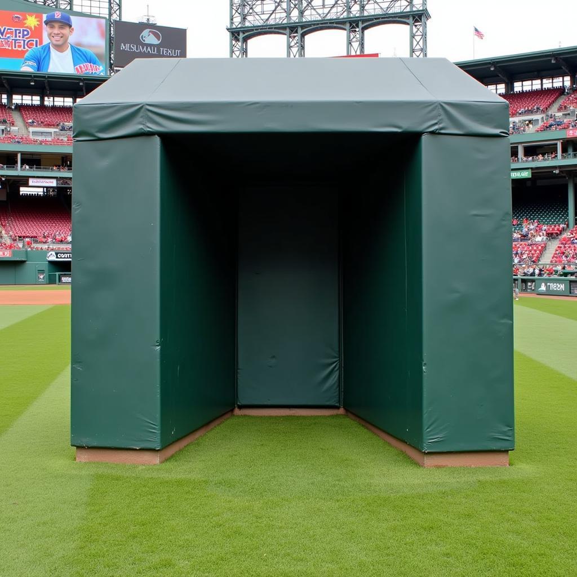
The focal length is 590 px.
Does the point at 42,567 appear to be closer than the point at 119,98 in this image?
Yes

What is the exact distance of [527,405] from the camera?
7.71 metres

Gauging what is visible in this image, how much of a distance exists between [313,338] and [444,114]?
3323 millimetres

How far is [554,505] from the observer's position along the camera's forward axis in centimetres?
425

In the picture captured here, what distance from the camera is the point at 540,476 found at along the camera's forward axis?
4.91 m

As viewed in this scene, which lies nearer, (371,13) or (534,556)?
(534,556)

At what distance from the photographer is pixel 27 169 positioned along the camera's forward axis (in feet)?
162

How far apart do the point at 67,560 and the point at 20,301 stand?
84.4ft

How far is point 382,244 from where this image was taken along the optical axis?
6043 millimetres

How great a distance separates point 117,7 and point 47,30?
7.31 metres

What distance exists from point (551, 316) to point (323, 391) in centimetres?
1431

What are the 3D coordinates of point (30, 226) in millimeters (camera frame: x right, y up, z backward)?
(-21221, 5125, -48969)

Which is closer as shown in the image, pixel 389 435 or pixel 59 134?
pixel 389 435

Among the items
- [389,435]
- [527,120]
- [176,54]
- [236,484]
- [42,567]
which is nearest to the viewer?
[42,567]

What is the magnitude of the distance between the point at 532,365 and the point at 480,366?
6258 millimetres

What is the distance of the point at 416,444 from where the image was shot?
5.22m

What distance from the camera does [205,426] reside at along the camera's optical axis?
6.46 metres

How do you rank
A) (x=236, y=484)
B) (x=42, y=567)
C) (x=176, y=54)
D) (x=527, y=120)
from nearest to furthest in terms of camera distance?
1. (x=42, y=567)
2. (x=236, y=484)
3. (x=527, y=120)
4. (x=176, y=54)

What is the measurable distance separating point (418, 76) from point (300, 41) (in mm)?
45583

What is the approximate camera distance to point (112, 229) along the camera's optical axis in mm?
5277

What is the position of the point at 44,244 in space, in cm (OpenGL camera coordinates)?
(-1874, 336, -4575)

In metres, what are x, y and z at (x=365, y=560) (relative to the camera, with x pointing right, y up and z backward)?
(0.44, -1.57, -3.44)

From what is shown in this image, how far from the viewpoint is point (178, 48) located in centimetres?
5631
